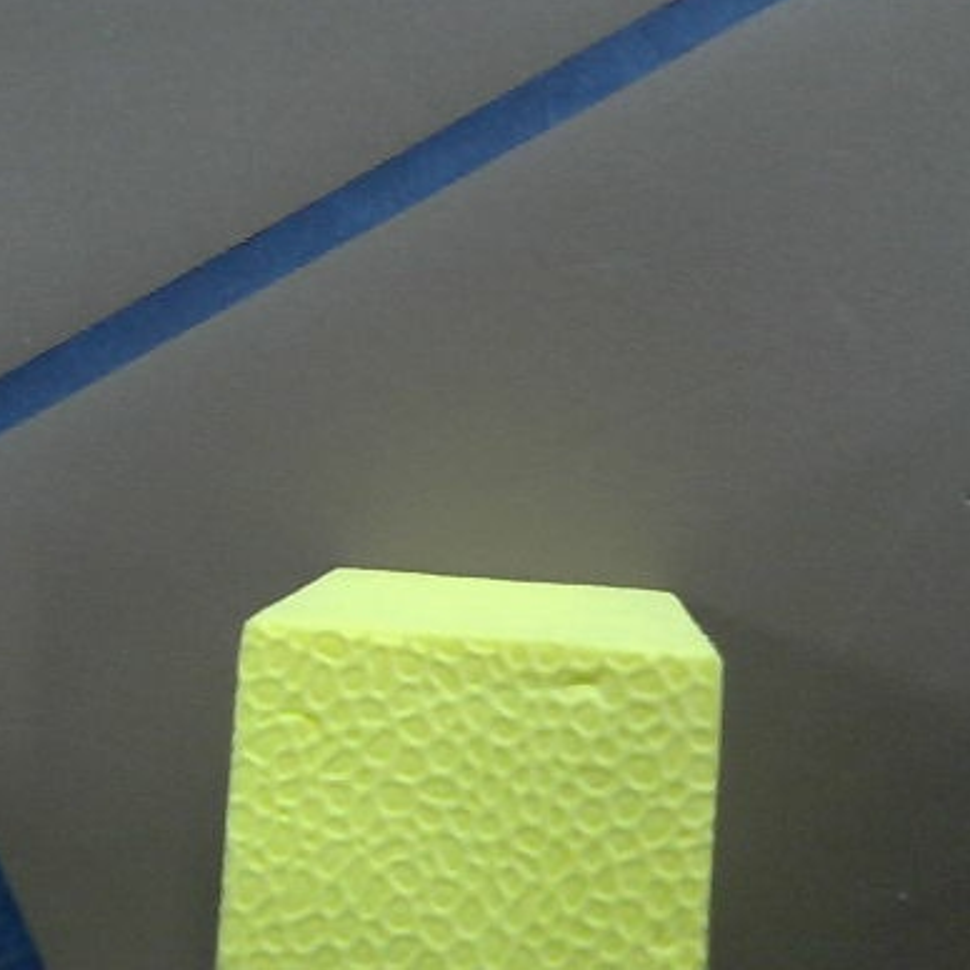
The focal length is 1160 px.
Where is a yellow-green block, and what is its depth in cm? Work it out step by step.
Location: (476, 768)
Edge pixels: (232, 765), (714, 795)
Size in the image = √((714 - 232)² + (795 - 765)²) = 483 px
Physical size ≈ 6.0 cm
Depth = focal length · physical size / size in the image = 1160 · 6.0 / 483 = 14.4 cm
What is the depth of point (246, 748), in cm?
14.9
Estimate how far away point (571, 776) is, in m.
0.143
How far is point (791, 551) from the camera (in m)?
0.200
